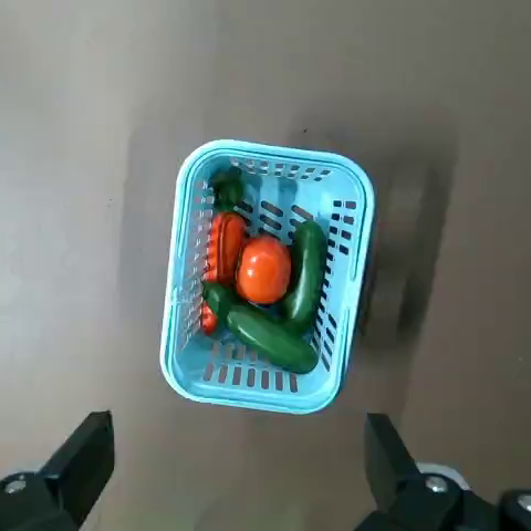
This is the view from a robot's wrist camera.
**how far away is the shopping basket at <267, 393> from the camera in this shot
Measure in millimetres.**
approx. 470 mm

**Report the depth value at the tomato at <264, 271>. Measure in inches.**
approx. 20.2 in

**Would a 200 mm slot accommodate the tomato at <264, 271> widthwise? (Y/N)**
Y

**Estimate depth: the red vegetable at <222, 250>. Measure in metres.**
approx. 0.544 m

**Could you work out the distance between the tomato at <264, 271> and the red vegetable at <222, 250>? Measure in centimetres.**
approx. 6.7 cm

